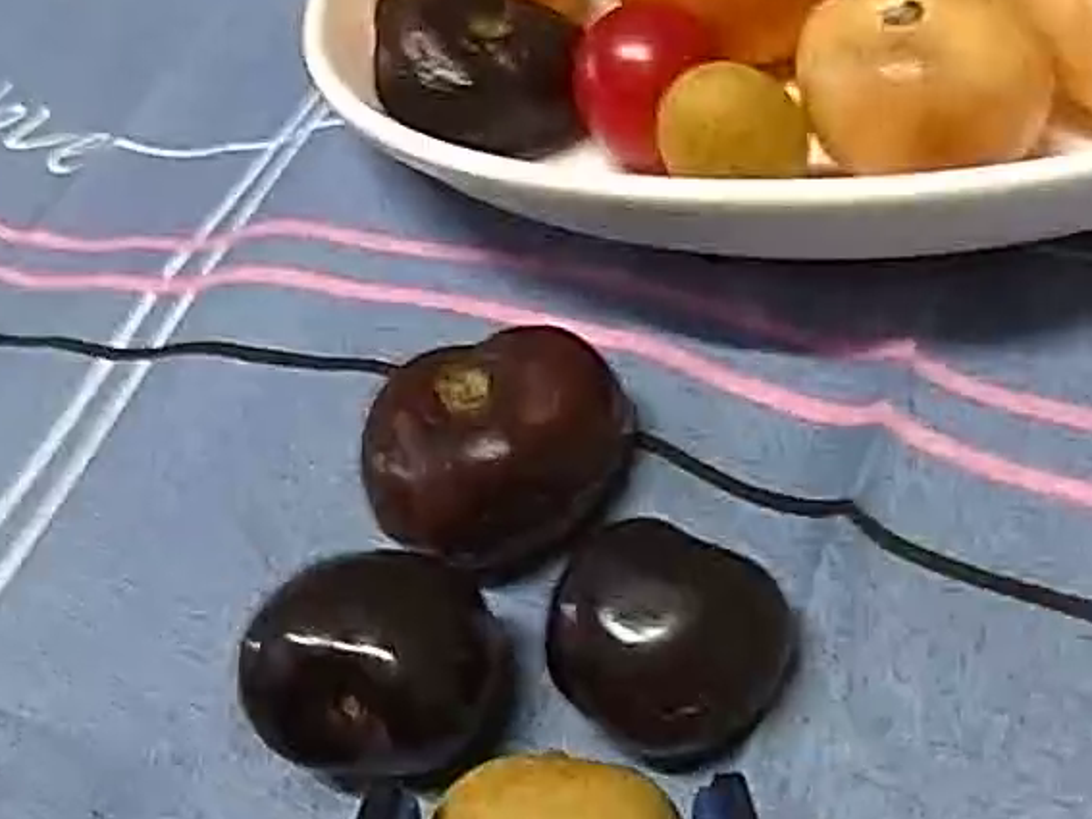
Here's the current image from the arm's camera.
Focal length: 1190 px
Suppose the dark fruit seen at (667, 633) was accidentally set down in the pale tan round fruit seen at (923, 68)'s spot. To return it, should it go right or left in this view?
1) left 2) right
1
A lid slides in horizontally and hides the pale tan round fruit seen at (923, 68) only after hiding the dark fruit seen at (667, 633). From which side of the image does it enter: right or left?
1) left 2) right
1
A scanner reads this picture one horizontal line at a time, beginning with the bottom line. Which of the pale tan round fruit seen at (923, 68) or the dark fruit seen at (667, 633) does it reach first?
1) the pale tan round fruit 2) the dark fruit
2
